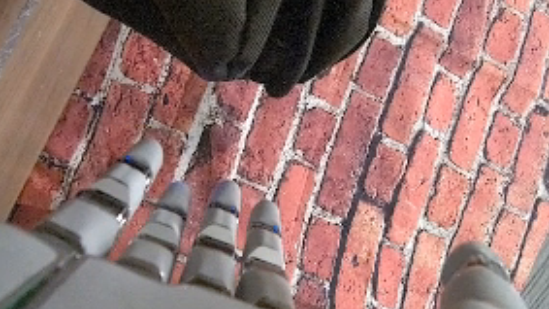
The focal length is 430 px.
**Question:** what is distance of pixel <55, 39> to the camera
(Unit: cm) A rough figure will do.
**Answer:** The depth is 42 cm.

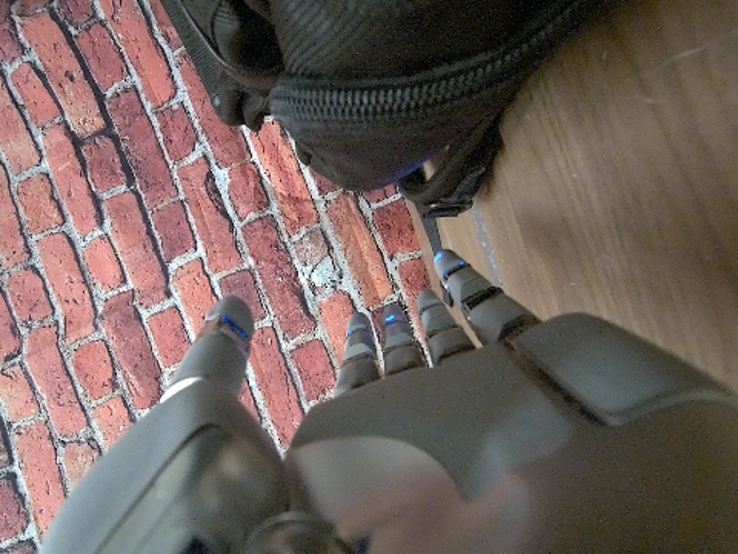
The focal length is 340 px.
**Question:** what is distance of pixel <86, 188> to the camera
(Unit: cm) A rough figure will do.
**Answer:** The depth is 56 cm.

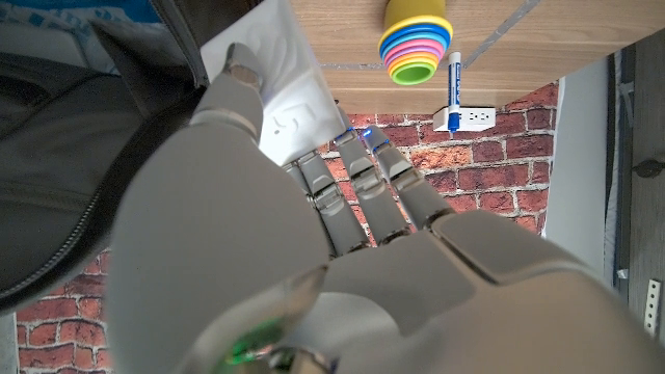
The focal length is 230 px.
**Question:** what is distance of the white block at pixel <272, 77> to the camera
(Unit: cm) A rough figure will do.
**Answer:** The depth is 12 cm.

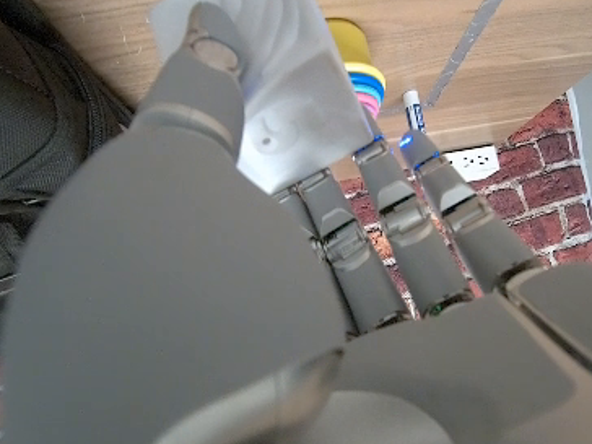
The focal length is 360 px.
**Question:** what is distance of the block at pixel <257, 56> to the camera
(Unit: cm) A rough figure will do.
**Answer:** The depth is 12 cm.

